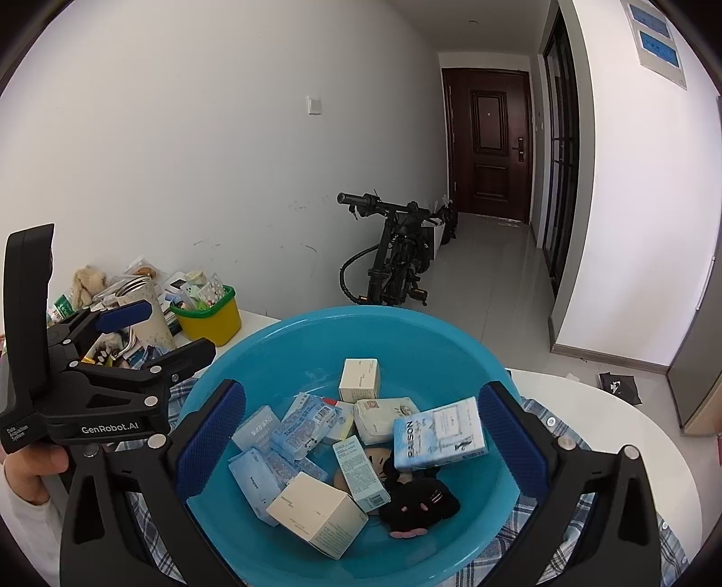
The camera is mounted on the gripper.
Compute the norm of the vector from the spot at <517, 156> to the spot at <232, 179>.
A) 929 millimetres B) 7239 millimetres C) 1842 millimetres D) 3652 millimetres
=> D
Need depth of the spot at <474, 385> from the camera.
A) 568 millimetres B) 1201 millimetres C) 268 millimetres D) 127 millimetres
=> C
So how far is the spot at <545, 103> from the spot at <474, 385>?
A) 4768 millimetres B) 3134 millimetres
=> B
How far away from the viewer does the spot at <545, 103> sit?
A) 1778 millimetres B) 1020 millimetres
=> A
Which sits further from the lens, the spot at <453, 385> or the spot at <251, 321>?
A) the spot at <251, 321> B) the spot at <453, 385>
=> A
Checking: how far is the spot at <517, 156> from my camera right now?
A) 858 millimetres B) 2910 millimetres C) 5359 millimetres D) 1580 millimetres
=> B
